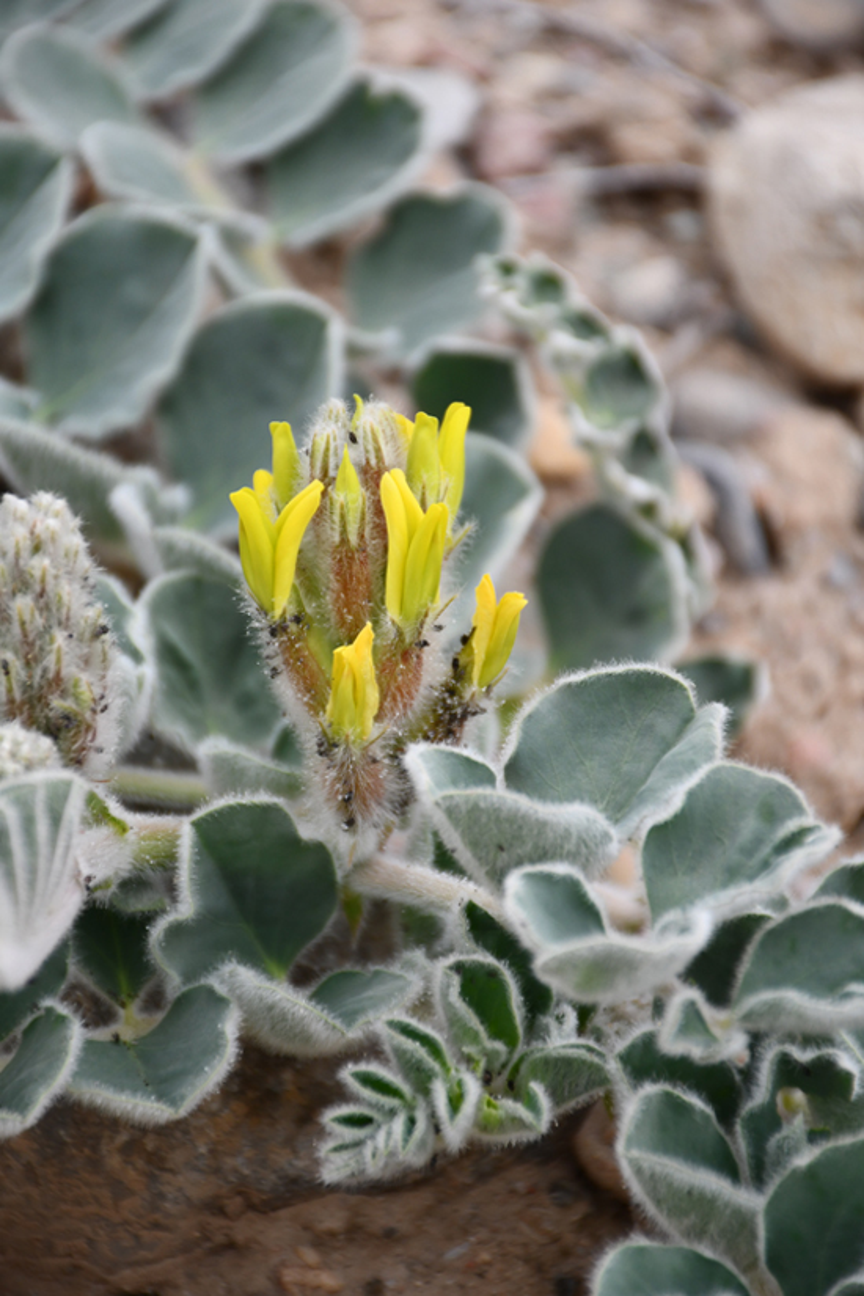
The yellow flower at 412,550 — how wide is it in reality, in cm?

0.7

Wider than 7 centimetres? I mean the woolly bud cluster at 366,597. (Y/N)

N

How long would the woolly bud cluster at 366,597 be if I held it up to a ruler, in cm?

5.4

